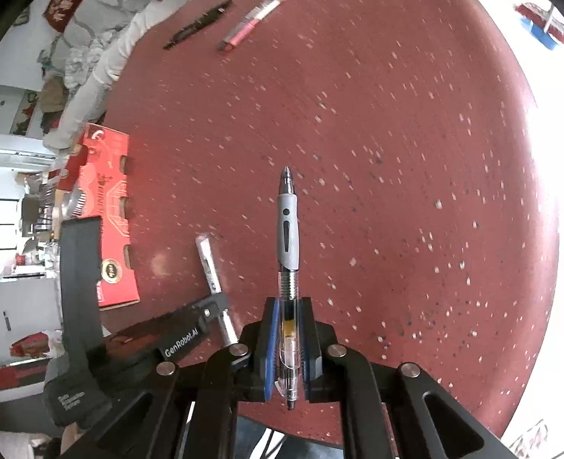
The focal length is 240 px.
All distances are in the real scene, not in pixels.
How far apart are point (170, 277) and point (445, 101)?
1.114ft

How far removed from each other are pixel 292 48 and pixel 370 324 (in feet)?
0.921

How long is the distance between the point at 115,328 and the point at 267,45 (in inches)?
20.65

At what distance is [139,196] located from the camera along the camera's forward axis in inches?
11.91

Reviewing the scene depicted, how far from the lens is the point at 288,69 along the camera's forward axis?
0.203 metres

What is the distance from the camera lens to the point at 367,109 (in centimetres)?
17.0

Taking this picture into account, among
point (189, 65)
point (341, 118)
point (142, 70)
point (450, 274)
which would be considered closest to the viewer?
point (450, 274)

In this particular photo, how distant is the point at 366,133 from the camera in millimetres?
170

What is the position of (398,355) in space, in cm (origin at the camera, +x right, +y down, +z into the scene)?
(9.2, 9.8, 15.0)

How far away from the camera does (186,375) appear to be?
0.065 m

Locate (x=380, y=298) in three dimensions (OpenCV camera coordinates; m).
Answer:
(0.074, 0.051, 0.161)

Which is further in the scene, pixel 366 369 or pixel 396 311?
pixel 396 311

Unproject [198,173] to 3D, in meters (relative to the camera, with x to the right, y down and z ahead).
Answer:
(-0.092, -0.062, 0.245)

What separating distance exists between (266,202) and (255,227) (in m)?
0.024

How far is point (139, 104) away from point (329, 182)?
15.41 inches

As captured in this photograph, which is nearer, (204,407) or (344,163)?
(204,407)

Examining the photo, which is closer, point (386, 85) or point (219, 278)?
point (386, 85)

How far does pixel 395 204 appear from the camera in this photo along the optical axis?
160 mm

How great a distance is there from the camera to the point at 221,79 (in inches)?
9.55

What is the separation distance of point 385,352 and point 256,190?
0.584 feet

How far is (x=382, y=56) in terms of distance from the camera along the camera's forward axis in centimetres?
16.2

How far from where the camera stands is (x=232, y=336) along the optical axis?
219mm

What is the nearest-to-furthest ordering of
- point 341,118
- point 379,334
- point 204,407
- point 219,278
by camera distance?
point 204,407 < point 379,334 < point 341,118 < point 219,278
